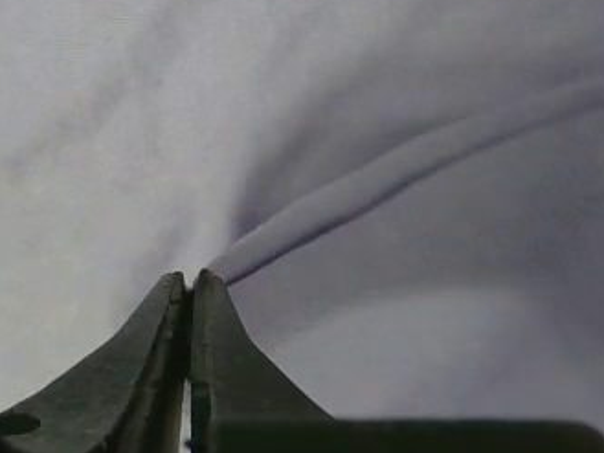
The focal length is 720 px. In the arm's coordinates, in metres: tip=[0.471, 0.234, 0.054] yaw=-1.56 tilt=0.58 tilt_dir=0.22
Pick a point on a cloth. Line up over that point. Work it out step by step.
Cloth: at (408, 46)
Going straight down, the gripper lands at: (216, 233)
Error right in the picture ≈ 0.045 m
Error up in the picture ≈ 0.048 m
Picture right, in the arm's axes = (cos(yaw), sin(yaw)) = (cos(-1.56), sin(-1.56)) = (0.011, -1.000)
Picture up, in the arm's axes = (-sin(yaw), cos(yaw)) = (1.000, 0.011)
Move = error right × picture right + error up × picture up = 0.045 × (0.011, -1.000) + 0.048 × (1.000, 0.011) = (0.048, -0.044) m
Goal = tip + move = (0.471, 0.234) + (0.048, -0.044) = (0.519, 0.190) m
Length of the move = √(0.048² + (-0.044)²) = 0.065 m
Lined up before the move (within 0.02 m)? 0.065 ≥ 0.02, so no
